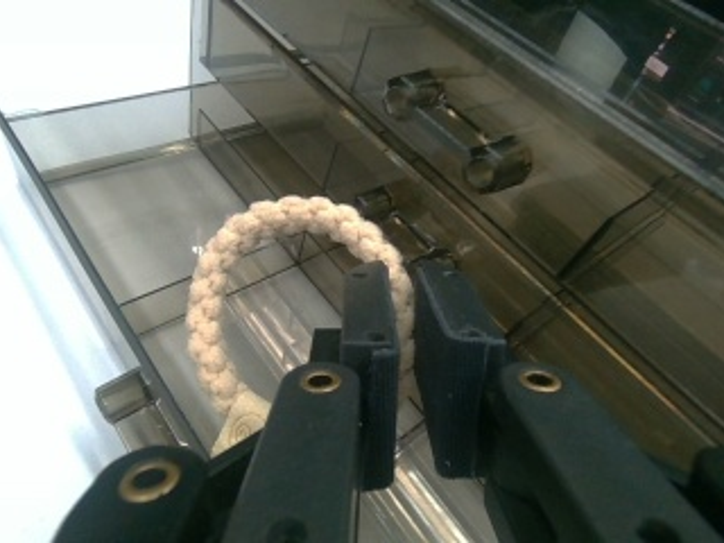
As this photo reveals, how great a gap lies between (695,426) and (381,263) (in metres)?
0.07

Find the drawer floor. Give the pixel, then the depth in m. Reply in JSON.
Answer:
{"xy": [130, 193], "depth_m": 0.179}

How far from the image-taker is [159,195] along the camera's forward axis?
18.1cm

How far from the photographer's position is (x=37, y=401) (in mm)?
125

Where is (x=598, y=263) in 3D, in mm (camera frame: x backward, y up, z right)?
(-97, 2, 46)

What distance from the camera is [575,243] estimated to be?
0.10m

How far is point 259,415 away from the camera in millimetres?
84

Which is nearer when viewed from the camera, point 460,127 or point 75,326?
point 460,127

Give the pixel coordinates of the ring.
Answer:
(243, 261)

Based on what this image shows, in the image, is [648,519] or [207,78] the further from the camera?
[207,78]

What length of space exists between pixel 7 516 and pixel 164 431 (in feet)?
0.12

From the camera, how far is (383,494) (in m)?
0.13

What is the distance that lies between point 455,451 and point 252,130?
5.24 inches

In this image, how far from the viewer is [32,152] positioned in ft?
0.52

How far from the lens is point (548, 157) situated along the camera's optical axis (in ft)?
0.32

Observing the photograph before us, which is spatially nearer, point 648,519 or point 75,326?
point 648,519

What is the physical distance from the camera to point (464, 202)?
0.12 m

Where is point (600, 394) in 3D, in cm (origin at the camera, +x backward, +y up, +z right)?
(-10.6, -2.6, 5.1)

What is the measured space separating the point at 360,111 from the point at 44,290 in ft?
0.36
